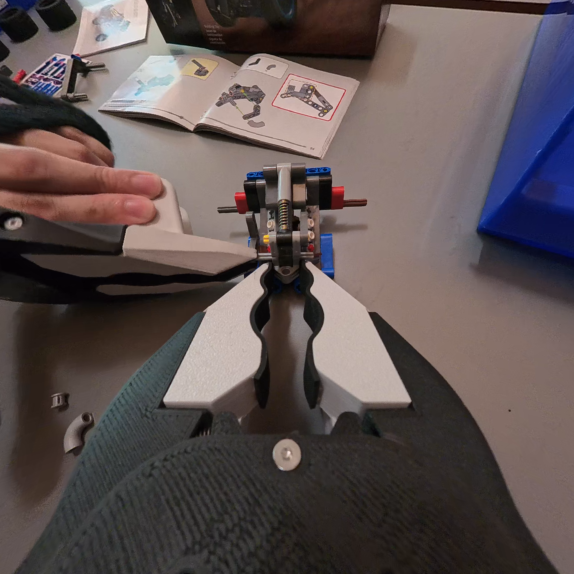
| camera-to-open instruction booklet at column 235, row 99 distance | 230 mm. |
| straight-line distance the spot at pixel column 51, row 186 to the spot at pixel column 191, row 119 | 179 mm. |
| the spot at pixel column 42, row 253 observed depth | 104 mm. |
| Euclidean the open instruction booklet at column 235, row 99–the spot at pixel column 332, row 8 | 115 mm. |
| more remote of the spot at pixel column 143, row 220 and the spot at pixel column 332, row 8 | The spot at pixel column 332, row 8. |
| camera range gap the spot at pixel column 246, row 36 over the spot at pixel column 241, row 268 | 114 mm. |
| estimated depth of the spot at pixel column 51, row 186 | 110 mm. |
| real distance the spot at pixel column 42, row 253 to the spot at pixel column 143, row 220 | 42 mm. |
